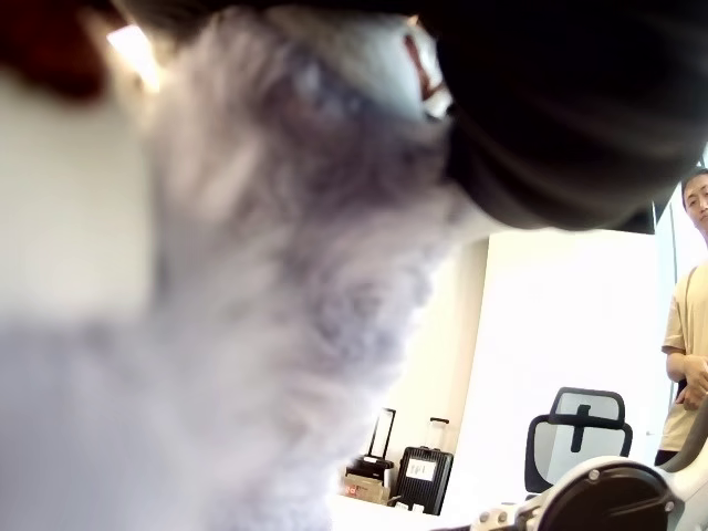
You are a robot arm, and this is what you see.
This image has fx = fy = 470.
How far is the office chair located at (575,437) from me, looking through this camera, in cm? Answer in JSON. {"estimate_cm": 169.0}
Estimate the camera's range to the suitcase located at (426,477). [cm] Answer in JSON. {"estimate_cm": 322.9}
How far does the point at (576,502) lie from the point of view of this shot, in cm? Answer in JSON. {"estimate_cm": 13.6}
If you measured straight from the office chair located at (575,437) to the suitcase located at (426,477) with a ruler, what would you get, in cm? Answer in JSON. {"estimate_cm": 180.1}
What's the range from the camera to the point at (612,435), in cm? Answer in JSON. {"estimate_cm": 162.0}
